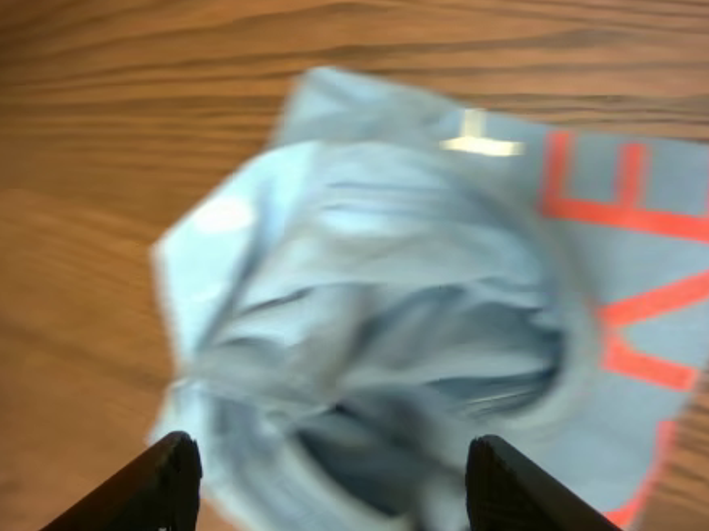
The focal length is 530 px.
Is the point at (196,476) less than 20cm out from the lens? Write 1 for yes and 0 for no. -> 1
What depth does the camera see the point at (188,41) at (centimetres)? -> roughly 25.2cm
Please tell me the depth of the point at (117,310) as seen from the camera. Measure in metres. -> roughly 0.269m
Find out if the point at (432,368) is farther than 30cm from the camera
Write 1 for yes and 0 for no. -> 0
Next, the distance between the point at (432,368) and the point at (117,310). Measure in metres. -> roughly 0.169m
